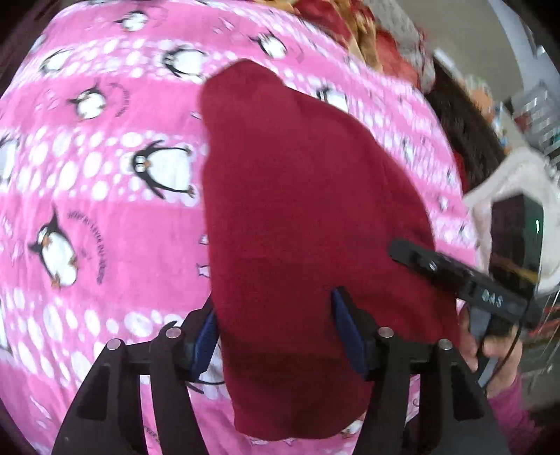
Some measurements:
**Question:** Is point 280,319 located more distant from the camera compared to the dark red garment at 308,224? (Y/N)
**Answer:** N

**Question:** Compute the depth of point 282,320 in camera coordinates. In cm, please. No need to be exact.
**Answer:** 10 centimeters

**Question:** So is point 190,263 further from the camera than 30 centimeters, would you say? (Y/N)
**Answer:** N

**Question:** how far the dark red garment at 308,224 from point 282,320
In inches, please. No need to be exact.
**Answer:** 2 inches

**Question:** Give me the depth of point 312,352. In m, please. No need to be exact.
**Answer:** 0.10 meters

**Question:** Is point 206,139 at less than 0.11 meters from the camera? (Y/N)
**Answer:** N

